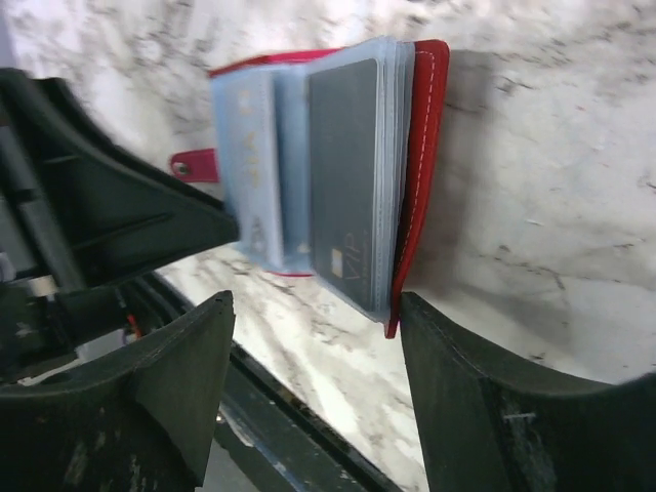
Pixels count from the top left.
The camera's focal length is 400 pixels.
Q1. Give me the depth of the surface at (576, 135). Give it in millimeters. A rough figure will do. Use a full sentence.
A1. In camera coordinates, the surface at (576, 135) has a depth of 116 mm.

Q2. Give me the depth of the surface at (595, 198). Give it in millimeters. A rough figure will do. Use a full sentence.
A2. In camera coordinates, the surface at (595, 198) has a depth of 118 mm.

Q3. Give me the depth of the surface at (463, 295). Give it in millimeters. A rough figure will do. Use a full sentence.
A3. In camera coordinates, the surface at (463, 295) has a depth of 159 mm.

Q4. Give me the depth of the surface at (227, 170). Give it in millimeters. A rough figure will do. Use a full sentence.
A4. In camera coordinates, the surface at (227, 170) has a depth of 216 mm.

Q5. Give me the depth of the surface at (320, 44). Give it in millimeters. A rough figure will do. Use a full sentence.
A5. In camera coordinates, the surface at (320, 44) has a depth of 168 mm.

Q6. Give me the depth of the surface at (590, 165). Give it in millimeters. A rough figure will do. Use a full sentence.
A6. In camera coordinates, the surface at (590, 165) has a depth of 116 mm.

